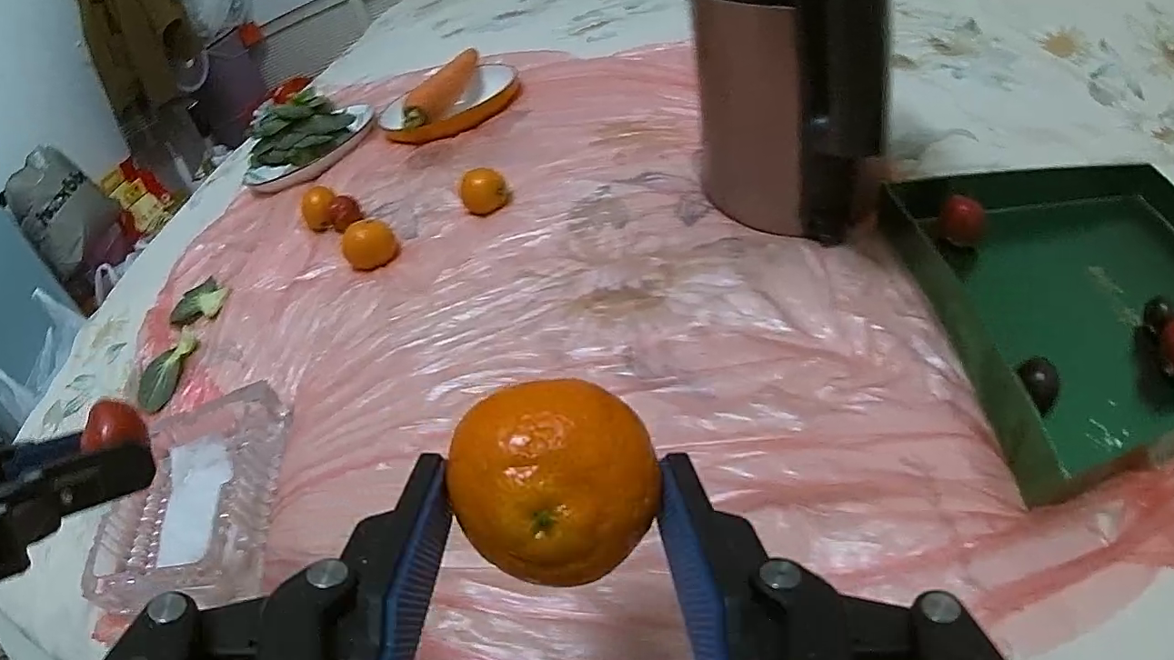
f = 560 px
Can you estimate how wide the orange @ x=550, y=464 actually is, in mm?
41 mm
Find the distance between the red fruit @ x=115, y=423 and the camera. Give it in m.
0.153 m
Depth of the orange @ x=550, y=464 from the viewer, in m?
0.097 m
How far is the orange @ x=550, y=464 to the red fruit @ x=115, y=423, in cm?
16.6 cm
